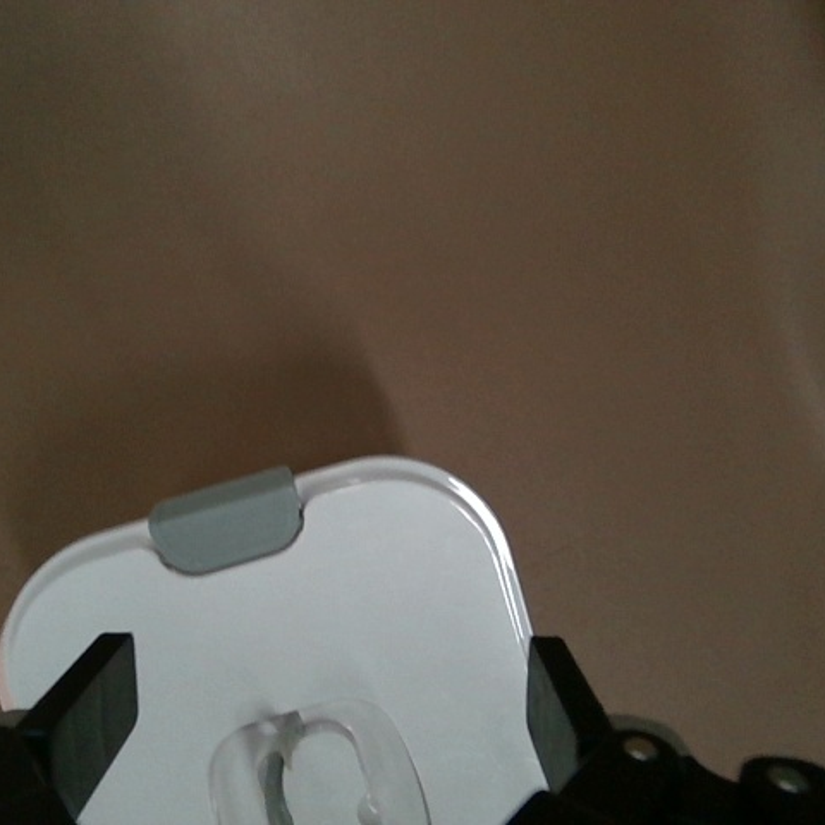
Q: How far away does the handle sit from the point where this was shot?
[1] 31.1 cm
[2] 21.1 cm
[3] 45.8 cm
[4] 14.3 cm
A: 1
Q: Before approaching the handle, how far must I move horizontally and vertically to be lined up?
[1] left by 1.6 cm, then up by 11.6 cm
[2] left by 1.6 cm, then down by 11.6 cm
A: 2
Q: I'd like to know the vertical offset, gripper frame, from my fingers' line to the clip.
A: up by 0.8 cm
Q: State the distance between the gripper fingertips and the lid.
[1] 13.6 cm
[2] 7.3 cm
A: 1
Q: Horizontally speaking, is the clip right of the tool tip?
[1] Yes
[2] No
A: 2
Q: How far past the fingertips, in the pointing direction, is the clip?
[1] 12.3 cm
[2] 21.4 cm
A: 1
